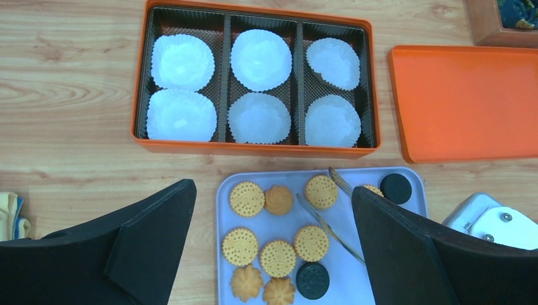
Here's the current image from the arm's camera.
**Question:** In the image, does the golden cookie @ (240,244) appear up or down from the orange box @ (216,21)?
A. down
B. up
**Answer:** A

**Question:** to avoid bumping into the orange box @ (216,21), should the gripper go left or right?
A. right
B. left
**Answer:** A

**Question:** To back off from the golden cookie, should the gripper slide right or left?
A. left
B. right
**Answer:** B

